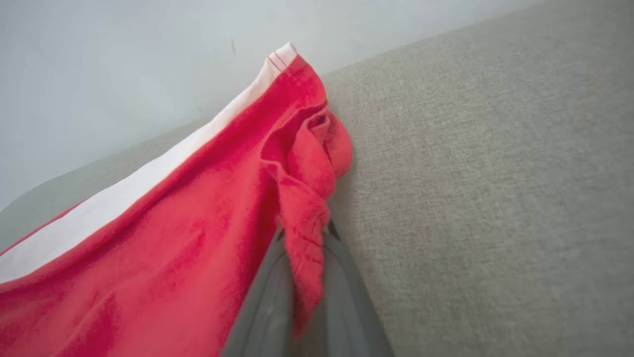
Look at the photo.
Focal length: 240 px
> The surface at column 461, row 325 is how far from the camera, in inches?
It's about 2.4in away.
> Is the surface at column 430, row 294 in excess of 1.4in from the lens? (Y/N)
Y
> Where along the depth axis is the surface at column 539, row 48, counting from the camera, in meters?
About 0.112m.
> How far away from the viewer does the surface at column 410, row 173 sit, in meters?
Around 0.091m.
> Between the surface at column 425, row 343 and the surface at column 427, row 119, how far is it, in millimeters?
Straight line: 83mm.
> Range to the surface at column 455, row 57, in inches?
The surface at column 455, row 57 sits about 4.9in away.
